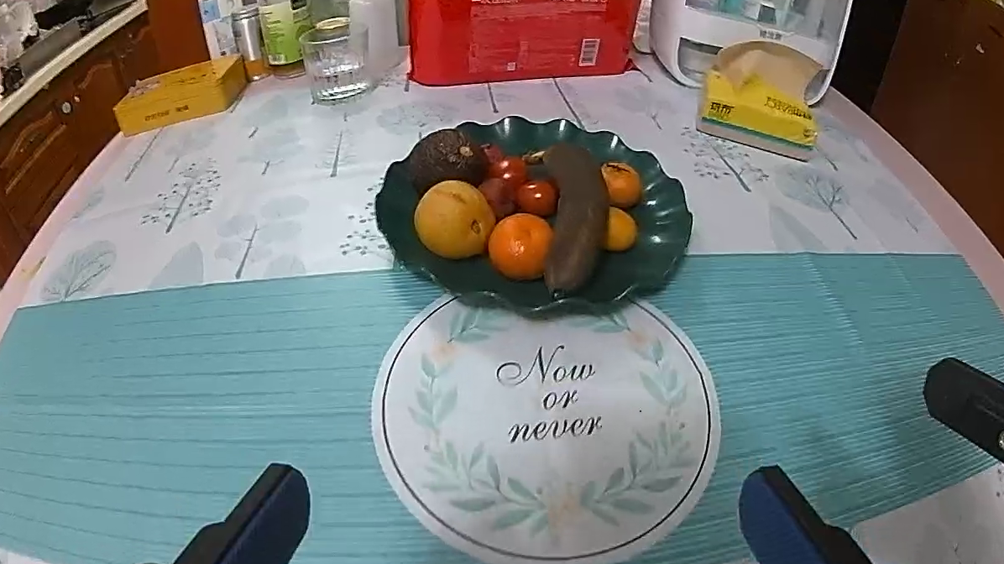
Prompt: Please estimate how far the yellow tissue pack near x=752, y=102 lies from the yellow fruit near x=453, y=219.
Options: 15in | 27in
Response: 15in

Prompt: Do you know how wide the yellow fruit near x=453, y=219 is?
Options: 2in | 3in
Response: 2in

